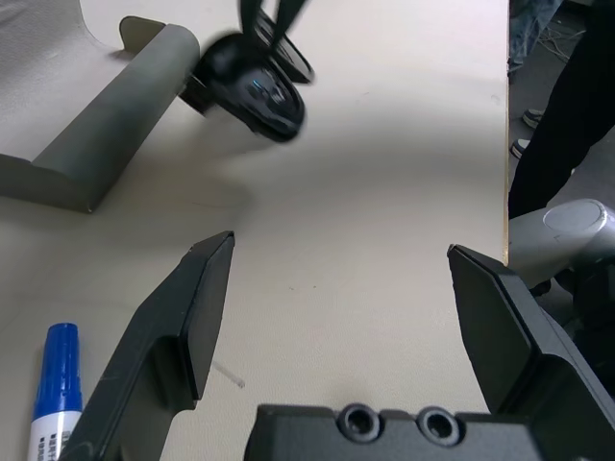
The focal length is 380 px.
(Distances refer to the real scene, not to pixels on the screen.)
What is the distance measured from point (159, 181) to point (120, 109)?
43mm

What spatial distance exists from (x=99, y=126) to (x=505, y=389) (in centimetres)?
20.6

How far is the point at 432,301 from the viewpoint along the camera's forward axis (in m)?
0.19

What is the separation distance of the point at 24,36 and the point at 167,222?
14.8cm

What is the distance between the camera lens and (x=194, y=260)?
0.336ft

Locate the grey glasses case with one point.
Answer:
(106, 144)

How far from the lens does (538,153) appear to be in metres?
0.97

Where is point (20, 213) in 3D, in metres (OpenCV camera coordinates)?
(-0.140, -0.009, 0.183)

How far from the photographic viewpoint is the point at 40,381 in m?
0.13

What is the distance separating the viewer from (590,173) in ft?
4.88

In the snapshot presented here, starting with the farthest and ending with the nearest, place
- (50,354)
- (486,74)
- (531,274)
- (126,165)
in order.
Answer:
(531,274), (486,74), (126,165), (50,354)

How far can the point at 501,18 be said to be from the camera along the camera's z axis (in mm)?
465

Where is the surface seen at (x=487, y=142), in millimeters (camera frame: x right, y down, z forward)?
(138, -68, 289)

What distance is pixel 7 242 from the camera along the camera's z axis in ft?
0.56

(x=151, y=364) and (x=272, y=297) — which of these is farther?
(x=272, y=297)

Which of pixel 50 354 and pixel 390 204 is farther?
pixel 390 204

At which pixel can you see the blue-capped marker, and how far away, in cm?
(53, 384), 12.6 cm

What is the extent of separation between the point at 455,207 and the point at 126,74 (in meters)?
0.21

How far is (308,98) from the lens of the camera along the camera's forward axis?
0.29 m
